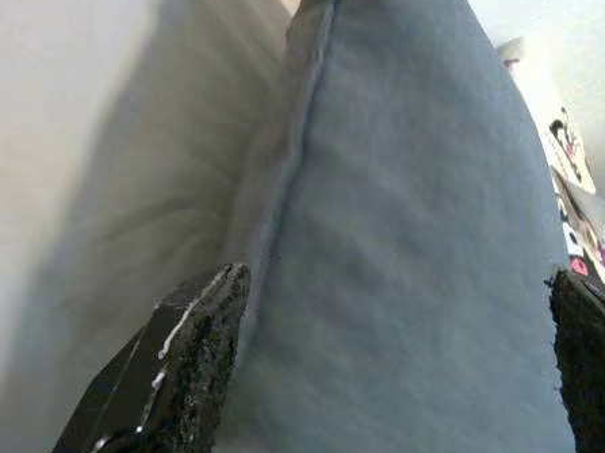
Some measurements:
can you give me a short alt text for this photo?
a robot gripper's dark fingers reach toward a soft grey pillow-like object beside pale fabric.
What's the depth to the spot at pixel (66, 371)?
approx. 18.7 cm
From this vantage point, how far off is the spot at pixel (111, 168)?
approx. 22.5 cm
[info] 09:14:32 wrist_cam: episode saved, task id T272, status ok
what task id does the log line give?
T272
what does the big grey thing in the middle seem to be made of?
soft fabric
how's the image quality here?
soft and a bit blurry
